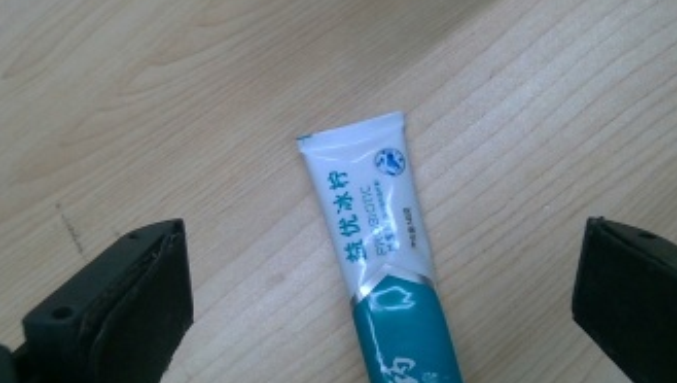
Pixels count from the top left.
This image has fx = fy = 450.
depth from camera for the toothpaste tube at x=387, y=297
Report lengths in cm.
about 16.8 cm

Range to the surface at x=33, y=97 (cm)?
about 23.4 cm

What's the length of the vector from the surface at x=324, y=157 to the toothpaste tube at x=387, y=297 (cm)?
about 6.3 cm

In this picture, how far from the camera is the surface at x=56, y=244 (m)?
about 0.218 m

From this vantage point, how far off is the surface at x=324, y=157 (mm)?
about 189 mm

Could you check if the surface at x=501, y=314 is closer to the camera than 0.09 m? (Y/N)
N

